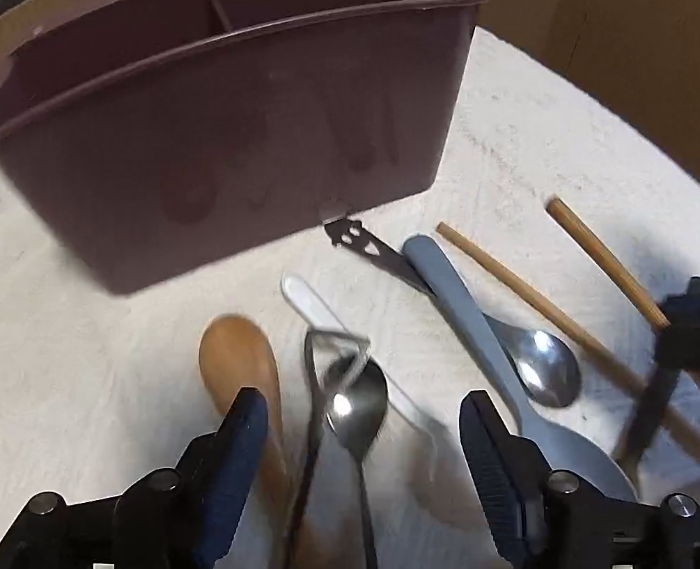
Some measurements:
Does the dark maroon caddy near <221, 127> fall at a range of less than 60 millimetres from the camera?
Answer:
No
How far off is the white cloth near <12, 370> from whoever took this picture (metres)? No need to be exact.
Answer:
0.16 metres
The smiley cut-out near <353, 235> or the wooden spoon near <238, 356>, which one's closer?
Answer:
The wooden spoon
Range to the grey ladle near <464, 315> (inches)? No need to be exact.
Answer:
7 inches
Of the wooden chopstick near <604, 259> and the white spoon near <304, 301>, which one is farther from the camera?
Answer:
The white spoon
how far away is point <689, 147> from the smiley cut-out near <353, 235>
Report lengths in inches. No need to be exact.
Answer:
30 inches
